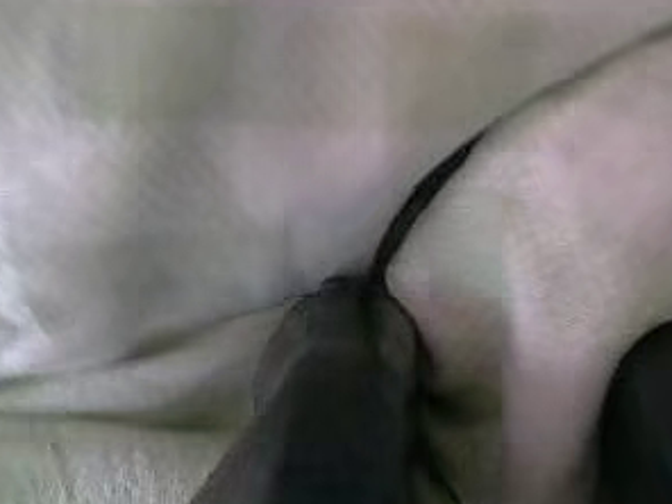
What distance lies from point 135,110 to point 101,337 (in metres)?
0.03

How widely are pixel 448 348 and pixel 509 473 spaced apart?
0.040 ft

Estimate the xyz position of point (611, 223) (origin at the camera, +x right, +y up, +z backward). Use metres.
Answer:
(0.022, 0.002, -0.071)

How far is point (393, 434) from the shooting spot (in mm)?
68

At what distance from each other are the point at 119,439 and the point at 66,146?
0.03 metres

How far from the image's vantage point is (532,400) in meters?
0.07

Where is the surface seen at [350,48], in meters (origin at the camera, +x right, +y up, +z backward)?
(0.001, 0.017, -0.076)

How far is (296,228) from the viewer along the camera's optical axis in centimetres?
8.5

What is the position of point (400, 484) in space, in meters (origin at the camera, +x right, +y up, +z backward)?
(0.005, -0.017, -0.066)

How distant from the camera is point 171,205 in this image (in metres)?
0.08

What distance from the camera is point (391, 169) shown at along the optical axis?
0.08 m

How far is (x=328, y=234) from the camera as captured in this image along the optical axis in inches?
3.33

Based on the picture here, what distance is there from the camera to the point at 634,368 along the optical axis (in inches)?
2.74

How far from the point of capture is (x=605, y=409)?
0.07 meters

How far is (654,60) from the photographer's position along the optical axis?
0.252 ft
